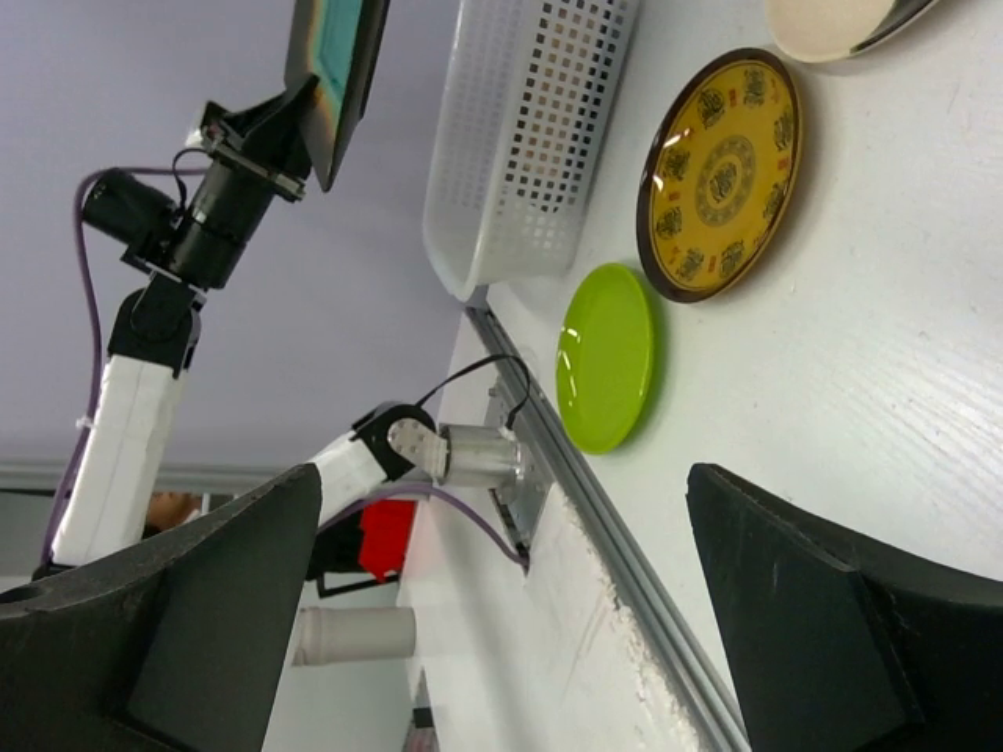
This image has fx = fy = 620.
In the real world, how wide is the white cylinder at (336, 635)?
7.6 cm
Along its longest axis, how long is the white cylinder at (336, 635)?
17.8 cm
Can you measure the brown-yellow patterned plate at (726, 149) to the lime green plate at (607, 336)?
16.6 cm
